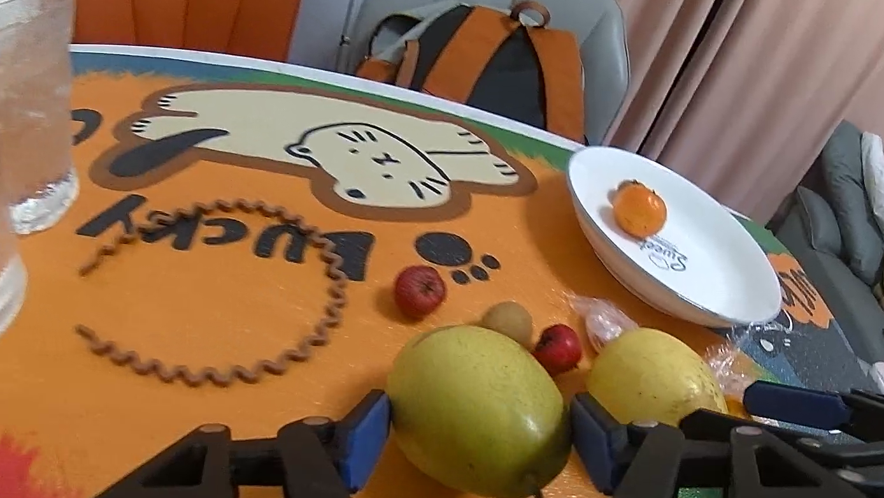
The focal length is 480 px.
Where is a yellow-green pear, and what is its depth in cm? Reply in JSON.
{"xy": [478, 412], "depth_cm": 12.6}
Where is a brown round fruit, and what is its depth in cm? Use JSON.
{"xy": [508, 319], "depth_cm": 23.7}
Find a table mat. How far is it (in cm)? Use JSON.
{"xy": [211, 309], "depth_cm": 20.1}
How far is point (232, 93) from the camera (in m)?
0.345
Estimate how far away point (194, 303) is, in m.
0.200
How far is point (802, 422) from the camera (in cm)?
18.8
